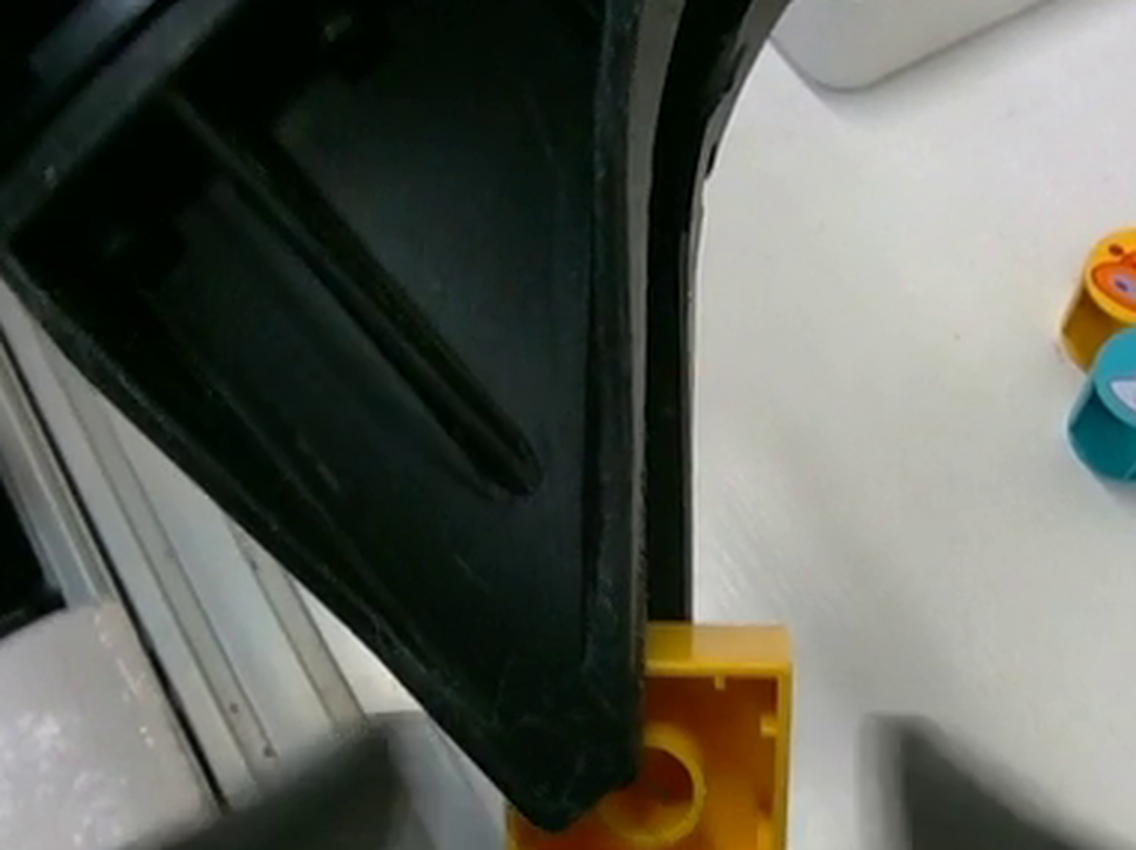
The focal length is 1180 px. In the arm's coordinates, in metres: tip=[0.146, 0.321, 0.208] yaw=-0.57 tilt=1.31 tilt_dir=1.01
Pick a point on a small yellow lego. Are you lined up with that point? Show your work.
Small yellow lego: pixel (684, 848)
Going straight down, the gripper lands at: (642, 744)
Gap right in the image ≈ 0.006 m
Gap up in the image ≈ -0.015 m
Image right, in the arm's axes = (cos(yaw), sin(yaw)) = (cos(-0.57), sin(-0.57)) = (0.842, -0.540)
Image up, in the arm's axes = (-sin(yaw), cos(yaw)) = (0.540, 0.842)
Move = gap right × image right + gap up × image up = 0.006 × (0.842, -0.540) + (-0.015) × (0.540, 0.842) = (-0.003, -0.016) m
Target = tip + move = (0.146, 0.321) + (-0.003, -0.016) = (0.143, 0.305) m
Length of the move = √((-0.003)² + (-0.016)²) = 0.016 m
Lined up (within 0.02 m)? 0.016 < 0.02, so yes
